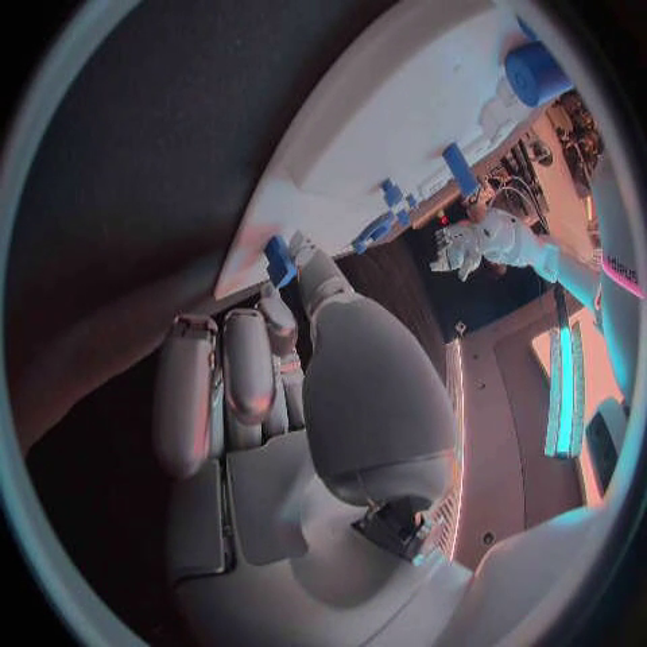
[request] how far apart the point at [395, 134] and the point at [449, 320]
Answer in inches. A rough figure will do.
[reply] 129 inches
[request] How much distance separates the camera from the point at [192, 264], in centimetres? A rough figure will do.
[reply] 9 centimetres
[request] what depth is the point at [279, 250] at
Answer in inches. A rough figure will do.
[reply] 5 inches
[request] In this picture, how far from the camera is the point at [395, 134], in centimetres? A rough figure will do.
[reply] 6 centimetres
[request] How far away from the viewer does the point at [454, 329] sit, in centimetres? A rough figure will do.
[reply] 252 centimetres
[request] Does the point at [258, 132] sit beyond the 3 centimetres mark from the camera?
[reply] yes
